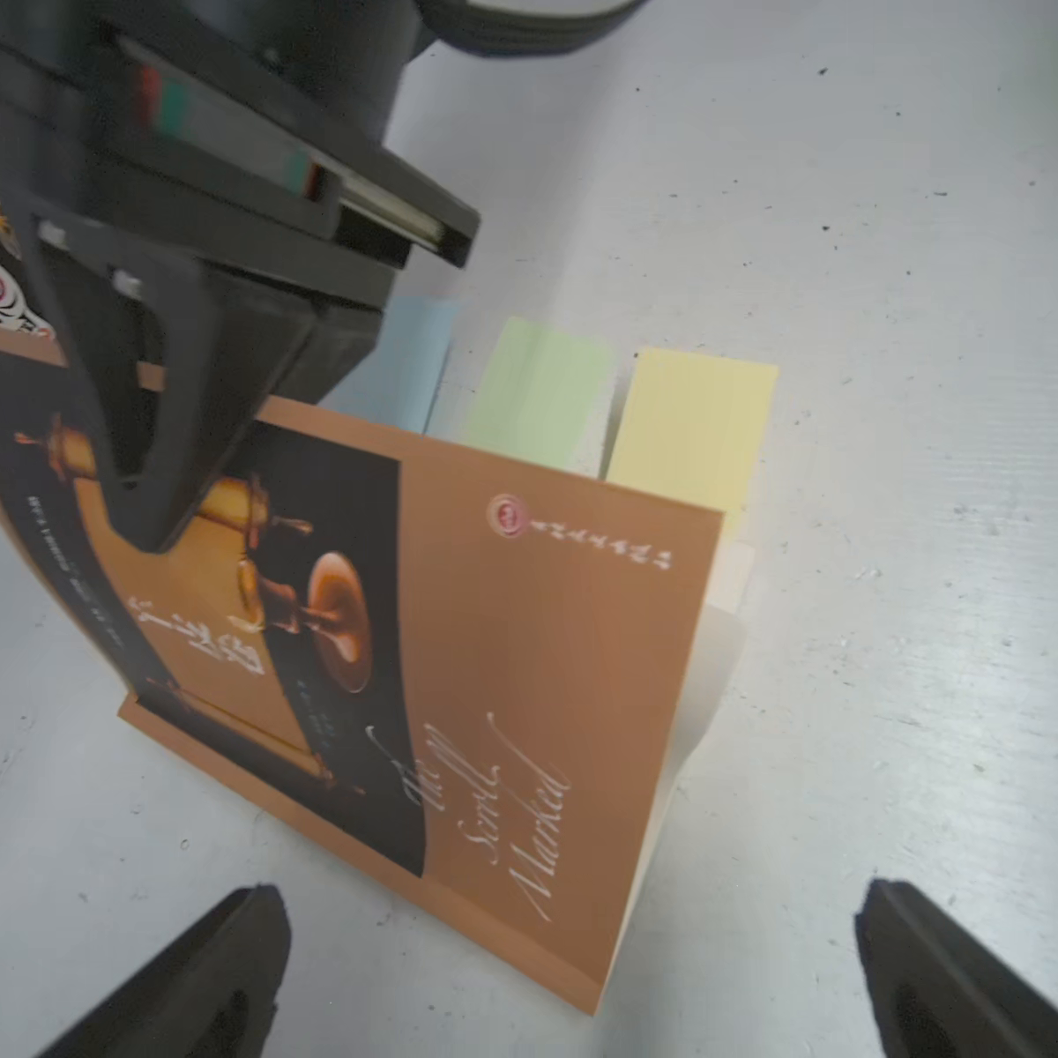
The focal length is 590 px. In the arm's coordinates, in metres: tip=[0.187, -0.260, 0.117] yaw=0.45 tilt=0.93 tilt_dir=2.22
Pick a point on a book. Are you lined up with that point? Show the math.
Book: at (457, 642)
Going straight down, the gripper lands at: (565, 869)
Error right in the image ≈ -0.013 m
Error up in the image ≈ 0.042 m
Image right, in the arm's axes = (cos(yaw), sin(yaw)) = (cos(0.45), sin(0.45)) = (0.900, 0.435)
Image up, in the arm's axes = (-sin(yaw), cos(yaw)) = (-0.435, 0.900)
Move = error right · image right + error up · image up = -0.013 · (0.900, 0.435) + 0.042 · (-0.435, 0.900) = (-0.030, 0.032) m
New position = tip + move = (0.187, -0.260) + (-0.030, 0.032) = (0.157, -0.228) m
Length of the move = √((-0.030)² + 0.032²) = 0.044 m
Lined up (within 0.02 m)? 0.044 ≥ 0.02, so no
